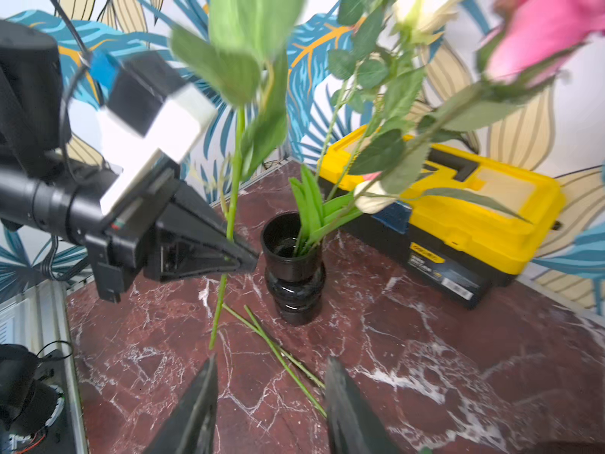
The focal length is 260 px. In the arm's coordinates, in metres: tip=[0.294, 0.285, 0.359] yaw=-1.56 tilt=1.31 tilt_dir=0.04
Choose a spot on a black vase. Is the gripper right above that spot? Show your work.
Black vase: pixel (292, 266)
Spot straight below the gripper: below the picture
Error right in the picture ≈ 0.010 m
Error up in the picture ≈ 0.189 m
Picture right, in the arm's axes = (cos(yaw), sin(yaw)) = (cos(-1.56), sin(-1.56)) = (0.011, -1.000)
Picture up, in the arm's axes = (-sin(yaw), cos(yaw)) = (1.000, 0.011)
Move = error right * picture right + error up * picture up = 0.010 * (0.011, -1.000) + 0.189 * (1.000, 0.011) = (0.189, -0.008) m
Target = tip + move = (0.294, 0.285) + (0.189, -0.008) = (0.483, 0.277) m
Length of the move = sqrt(0.189^2 + (-0.008)^2) = 0.189 m
Lined up (within 0.02 m)? 0.189 >= 0.02, so no
